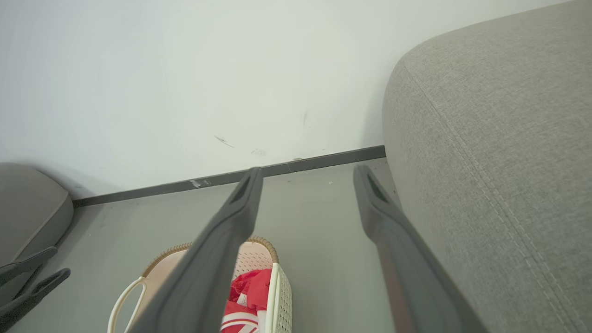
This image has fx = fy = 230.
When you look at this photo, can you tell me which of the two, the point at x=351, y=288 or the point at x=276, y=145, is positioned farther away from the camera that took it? The point at x=276, y=145.
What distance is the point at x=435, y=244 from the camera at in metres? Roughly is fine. 0.24 m.
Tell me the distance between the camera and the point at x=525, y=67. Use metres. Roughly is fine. 0.22 m.
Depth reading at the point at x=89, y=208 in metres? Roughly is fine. 0.97 m.
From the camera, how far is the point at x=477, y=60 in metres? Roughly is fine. 0.26 m.
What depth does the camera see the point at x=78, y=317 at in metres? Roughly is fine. 0.60 m.
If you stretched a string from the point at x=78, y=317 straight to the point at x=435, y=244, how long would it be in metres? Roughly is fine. 0.90 m.
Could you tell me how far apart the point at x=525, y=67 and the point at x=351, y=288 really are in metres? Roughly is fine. 0.44 m.
